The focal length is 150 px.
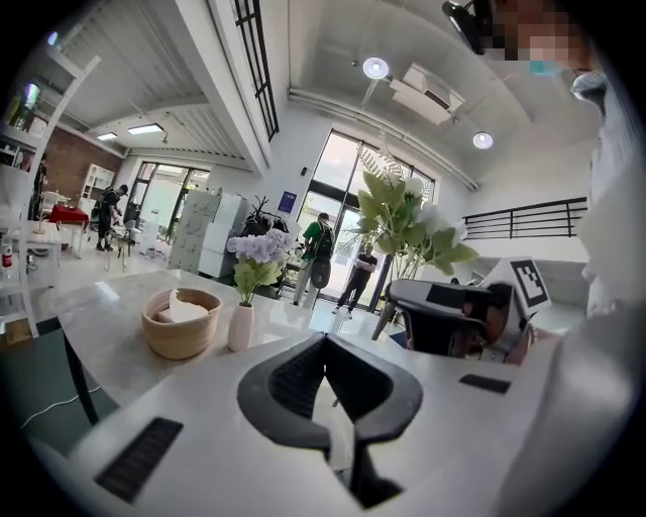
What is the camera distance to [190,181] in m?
3.142

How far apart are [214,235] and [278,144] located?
2614 mm

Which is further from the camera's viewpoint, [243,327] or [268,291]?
[268,291]

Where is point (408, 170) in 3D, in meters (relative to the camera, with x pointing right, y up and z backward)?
(2.658, 2.756, -3.962)

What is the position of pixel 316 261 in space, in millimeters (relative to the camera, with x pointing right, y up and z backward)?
(-94, -31, -2433)

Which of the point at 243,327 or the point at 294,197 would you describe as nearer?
the point at 243,327

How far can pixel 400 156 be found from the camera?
3.745m

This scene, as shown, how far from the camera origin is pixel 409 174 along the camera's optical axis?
396.9cm

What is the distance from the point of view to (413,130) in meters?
3.083

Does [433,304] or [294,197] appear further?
[294,197]

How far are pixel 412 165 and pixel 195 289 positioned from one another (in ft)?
18.393

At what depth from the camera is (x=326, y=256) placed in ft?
8.066

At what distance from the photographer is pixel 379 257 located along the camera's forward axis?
3.955m

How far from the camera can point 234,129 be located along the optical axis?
1.616 meters

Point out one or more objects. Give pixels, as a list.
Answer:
- bowl (183, 327)

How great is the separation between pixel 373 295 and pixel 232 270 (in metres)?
3.580

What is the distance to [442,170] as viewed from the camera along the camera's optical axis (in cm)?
371.1

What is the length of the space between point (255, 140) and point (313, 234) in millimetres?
2005
